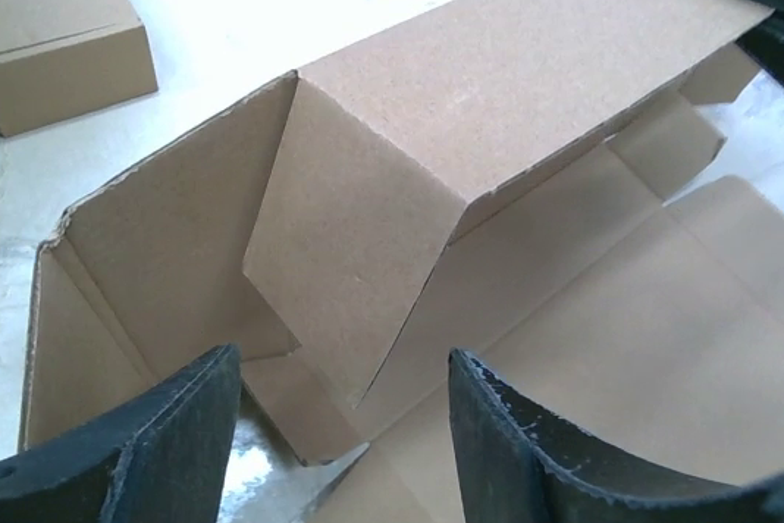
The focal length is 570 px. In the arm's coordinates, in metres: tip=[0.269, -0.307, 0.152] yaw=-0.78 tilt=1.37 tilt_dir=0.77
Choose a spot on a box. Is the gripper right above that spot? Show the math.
Box: pixel (464, 181)
Going straight down, the gripper lands at: (342, 365)
Gap right in the picture ≈ 0.018 m
Gap up in the picture ≈ 0.020 m
Picture right, in the arm's axes = (cos(yaw), sin(yaw)) = (cos(-0.78), sin(-0.78)) = (0.711, -0.703)
Picture up, in the arm's axes = (-sin(yaw), cos(yaw)) = (0.703, 0.711)
Move = gap right * picture right + gap up * picture up = 0.018 * (0.711, -0.703) + 0.020 * (0.703, 0.711) = (0.027, 0.002) m
New position = tip + move = (0.269, -0.307) + (0.027, 0.002) = (0.296, -0.305) m
Length of the move = sqrt(0.027^2 + 0.002^2) = 0.027 m
Lined up (within 0.02 m)? 0.027 >= 0.02, so no
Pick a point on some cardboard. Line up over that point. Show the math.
Cardboard: pixel (40, 27)
Going straight down, the gripper lands at: (342, 365)
Gap right in the picture ≈ -0.157 m
Gap up in the picture ≈ 0.202 m
Picture right, in the arm's axes = (cos(yaw), sin(yaw)) = (cos(-0.78), sin(-0.78)) = (0.711, -0.703)
Picture up, in the arm's axes = (-sin(yaw), cos(yaw)) = (0.703, 0.711)
Move = gap right * picture right + gap up * picture up = -0.157 * (0.711, -0.703) + 0.202 * (0.703, 0.711) = (0.030, 0.254) m
New position = tip + move = (0.269, -0.307) + (0.030, 0.254) = (0.299, -0.053) m
Length of the move = sqrt(0.030^2 + 0.254^2) = 0.256 m
Lined up already (within 0.02 m)? 0.256 >= 0.02, so no
